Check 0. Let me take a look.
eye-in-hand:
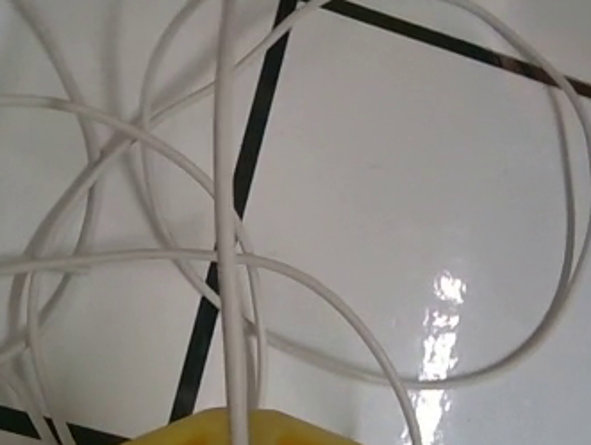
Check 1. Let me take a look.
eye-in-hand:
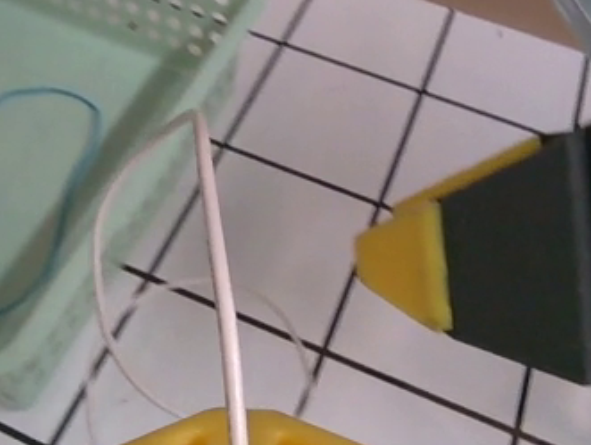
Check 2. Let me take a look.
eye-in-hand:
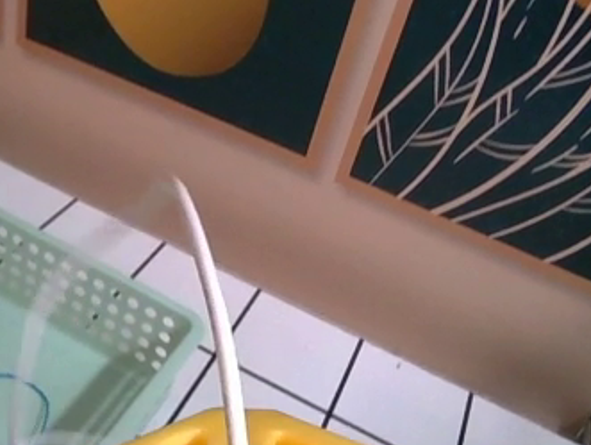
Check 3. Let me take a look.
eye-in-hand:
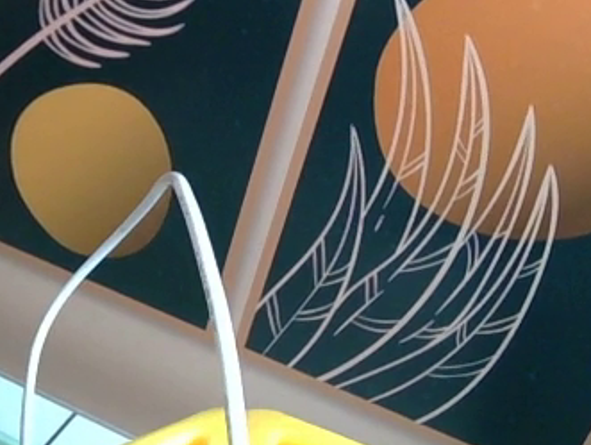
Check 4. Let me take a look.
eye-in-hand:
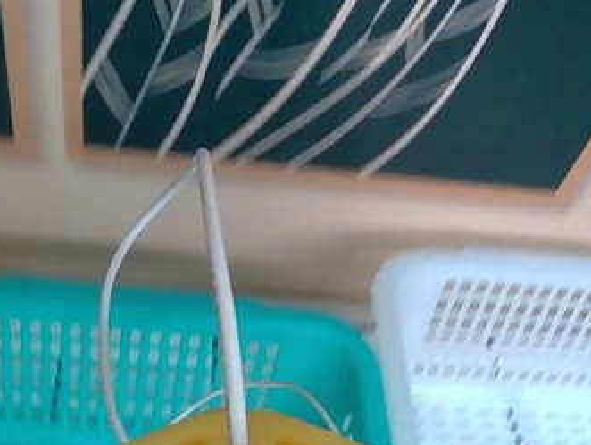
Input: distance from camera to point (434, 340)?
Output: It's 0.472 m away.
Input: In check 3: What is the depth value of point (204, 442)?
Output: 0.083 m or so.
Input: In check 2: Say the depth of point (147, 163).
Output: Around 0.699 m.
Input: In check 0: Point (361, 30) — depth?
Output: Looks like 0.156 m.
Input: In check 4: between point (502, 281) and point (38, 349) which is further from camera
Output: Point (502, 281) is the farther one.
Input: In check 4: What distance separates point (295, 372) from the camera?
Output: Looks like 0.393 m.
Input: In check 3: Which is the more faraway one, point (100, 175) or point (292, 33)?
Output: The farther one is point (100, 175).
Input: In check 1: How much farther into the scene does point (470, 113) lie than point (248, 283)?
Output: By about 0.089 m.
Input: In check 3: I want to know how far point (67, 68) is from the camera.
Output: Point (67, 68) sits about 0.642 m away.
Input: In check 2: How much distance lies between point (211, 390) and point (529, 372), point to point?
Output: My estimate is 0.296 m.
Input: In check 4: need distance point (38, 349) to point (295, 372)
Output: approx 0.140 m
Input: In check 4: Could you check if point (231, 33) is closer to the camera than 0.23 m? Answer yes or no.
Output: No
